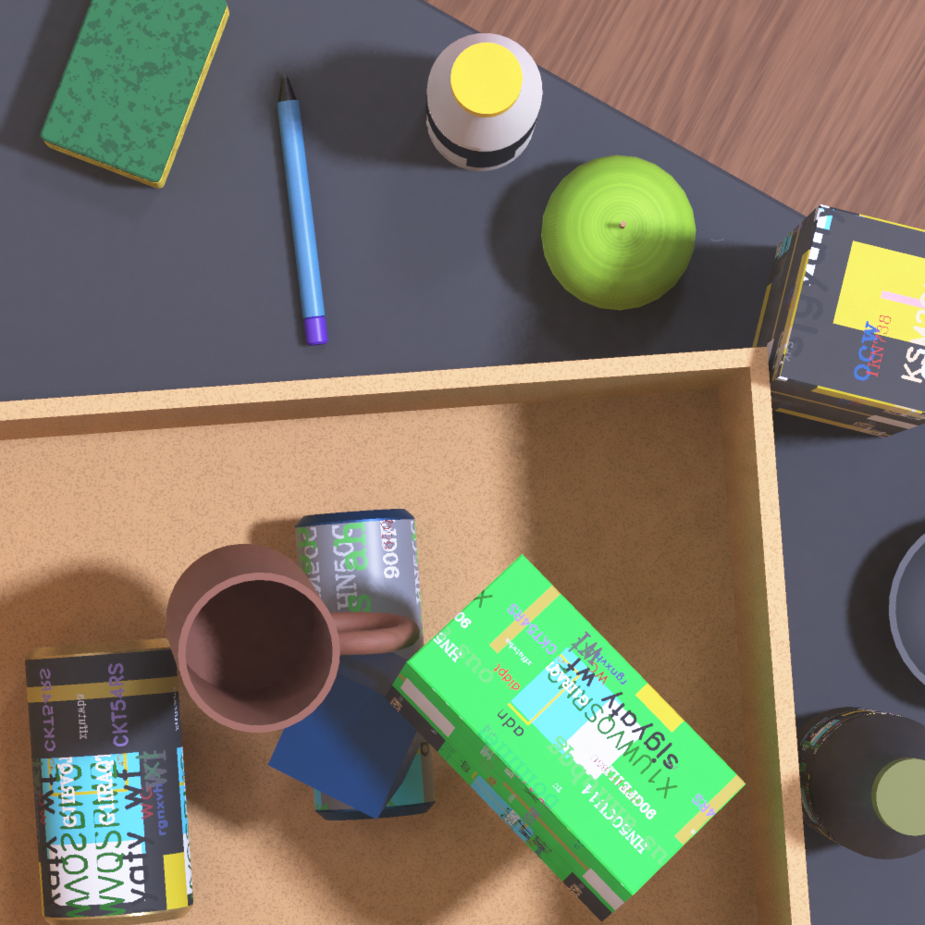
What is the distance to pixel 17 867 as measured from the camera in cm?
181.9

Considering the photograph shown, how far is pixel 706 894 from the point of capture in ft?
5.982

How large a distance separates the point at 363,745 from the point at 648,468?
0.670ft

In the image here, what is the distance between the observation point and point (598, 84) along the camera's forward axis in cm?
244.2

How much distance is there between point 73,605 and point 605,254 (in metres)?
0.286

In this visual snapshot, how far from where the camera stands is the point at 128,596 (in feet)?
5.986

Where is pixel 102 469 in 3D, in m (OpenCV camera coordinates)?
(-0.161, 0.003, 1.826)

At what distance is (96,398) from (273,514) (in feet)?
0.607

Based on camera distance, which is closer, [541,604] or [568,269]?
[541,604]

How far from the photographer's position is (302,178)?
1826 millimetres

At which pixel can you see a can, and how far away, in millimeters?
[109, 783], 1756 millimeters

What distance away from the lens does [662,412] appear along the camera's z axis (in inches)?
72.08

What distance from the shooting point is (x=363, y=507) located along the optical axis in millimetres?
1827

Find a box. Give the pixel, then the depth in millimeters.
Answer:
[562, 738], 1645 millimeters

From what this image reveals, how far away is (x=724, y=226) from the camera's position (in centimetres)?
183.7

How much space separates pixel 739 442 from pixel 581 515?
0.114 metres

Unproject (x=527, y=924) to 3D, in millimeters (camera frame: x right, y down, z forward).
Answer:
(29, 206, 1822)

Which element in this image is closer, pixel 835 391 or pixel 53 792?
pixel 835 391
